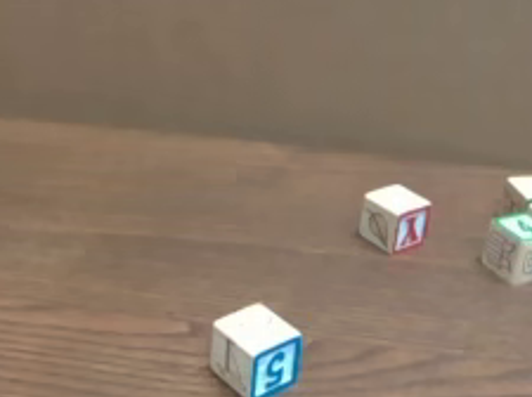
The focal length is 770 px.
To pass between the white-sided cube at x=254, y=341 and the green-faced cube at x=523, y=242 without going around either, which side of the white-sided cube at x=254, y=341 should the fingers skim past, left or right? -> Right.
As a shutter curtain closes across the frame starting from the right, which is hidden last, the white-sided cube at x=254, y=341 or the pale cube at x=396, y=211? -> The white-sided cube.
Looking through the camera, which side of the pale cube at x=396, y=211 does the green-faced cube at x=523, y=242 not sit on, right or left? -> Left.
